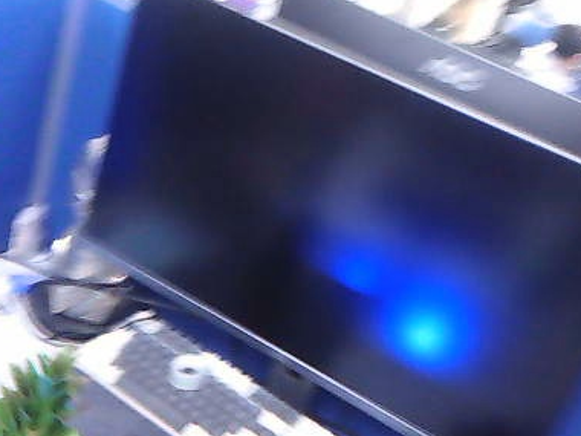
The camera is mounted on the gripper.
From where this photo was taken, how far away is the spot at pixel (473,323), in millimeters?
704 mm.
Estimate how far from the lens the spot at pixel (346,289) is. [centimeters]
76.5 cm.
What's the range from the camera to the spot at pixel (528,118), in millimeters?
740 mm.
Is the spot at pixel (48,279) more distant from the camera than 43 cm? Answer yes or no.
Yes.
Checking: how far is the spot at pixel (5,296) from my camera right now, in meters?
1.024 m.
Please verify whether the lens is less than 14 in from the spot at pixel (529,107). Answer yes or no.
No.
